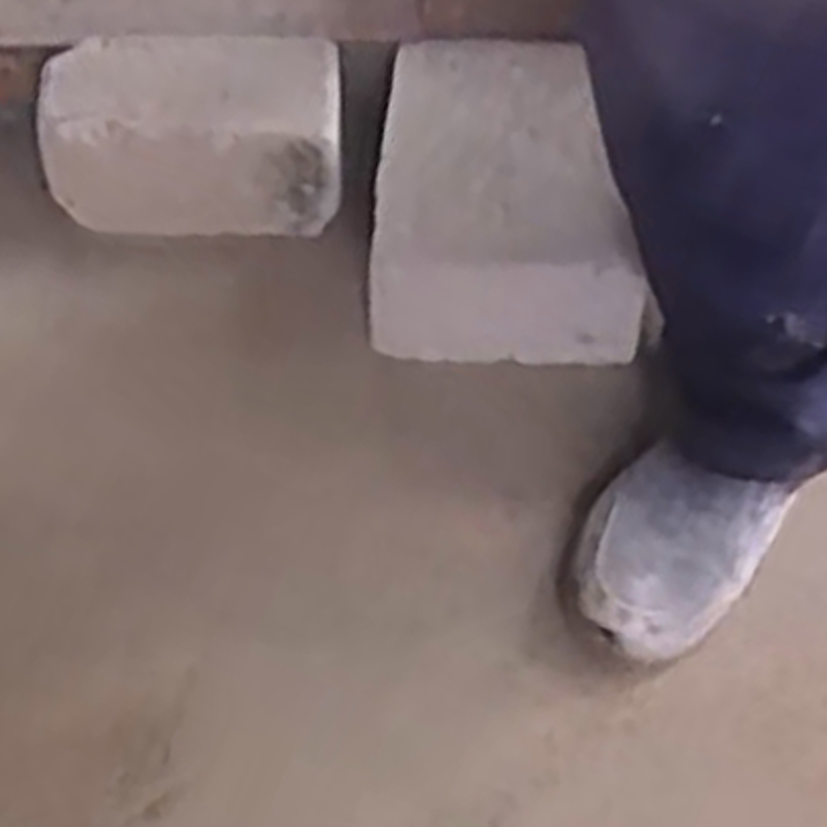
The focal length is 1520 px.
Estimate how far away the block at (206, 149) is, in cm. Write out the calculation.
Endpoints: (35, 131), (341, 131)
Actual span ≈ 21.1 cm
Apparent span = 341 - 35 = 306 px
Distance from the camera = focal length * actual span / apparent span = 1520 * 21.1 / 306 = 104.8 cm
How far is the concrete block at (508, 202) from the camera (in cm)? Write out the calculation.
Endpoints: (508, 41), (508, 362)
Actual span ≈ 21.4 cm
Apparent span = 362 - 41 = 321 px
Distance from the camera = focal length * actual span / apparent span = 1520 * 21.4 / 321 = 101.3 cm
